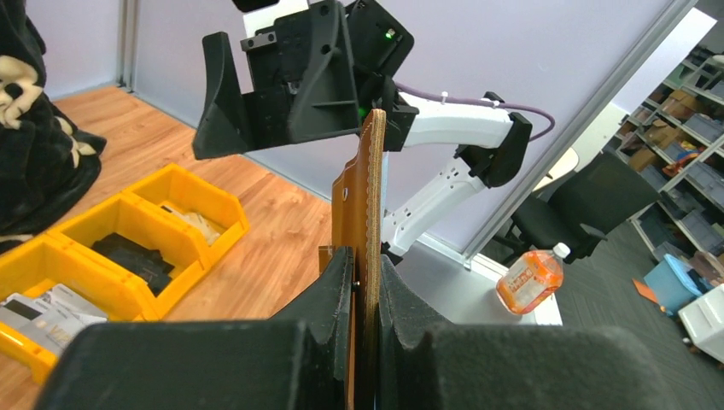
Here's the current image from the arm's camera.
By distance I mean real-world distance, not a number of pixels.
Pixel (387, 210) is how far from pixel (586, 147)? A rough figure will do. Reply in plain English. They're about 2.8 m apart.
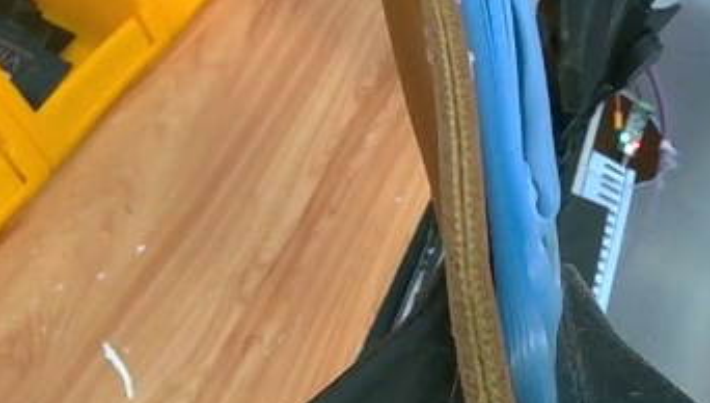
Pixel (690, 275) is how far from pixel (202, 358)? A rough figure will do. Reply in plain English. They're about 0.4 m apart.
